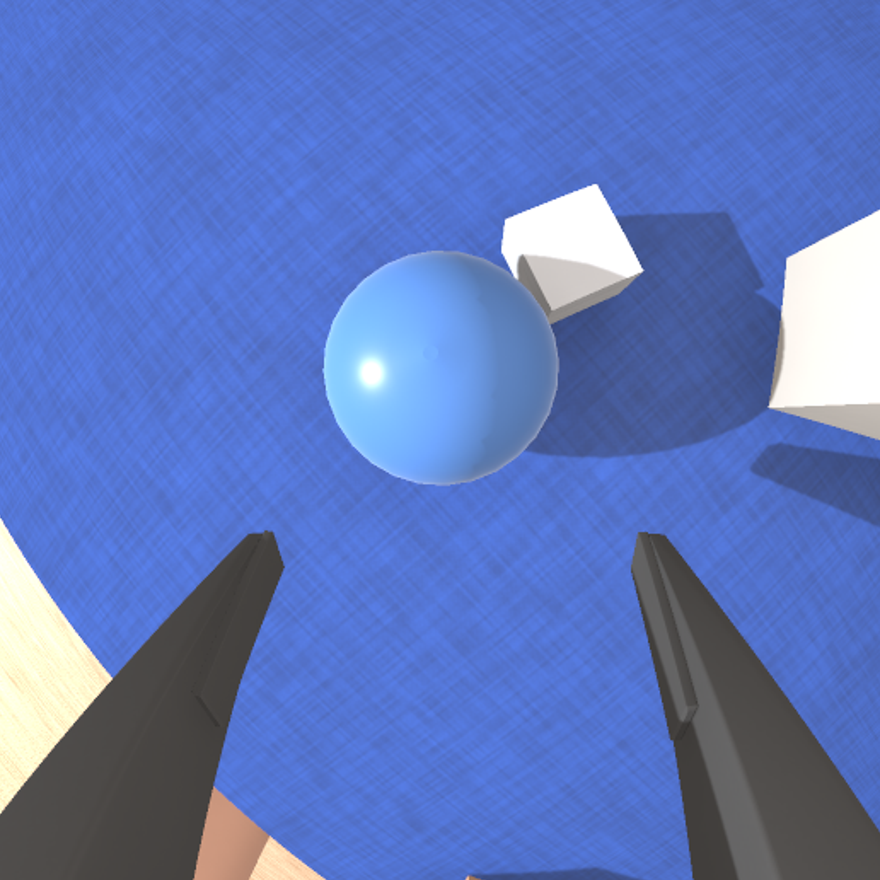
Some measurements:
Q: left or right of the jaws: the cube located at (570, 253)
A: Right
Q: How far apart are the jaw tips and the ball (cm)?
A: Roughly 4cm
Q: What's nearer the fingertips, pixel (708, 33) or pixel (582, 659)?
A: Pixel (582, 659)
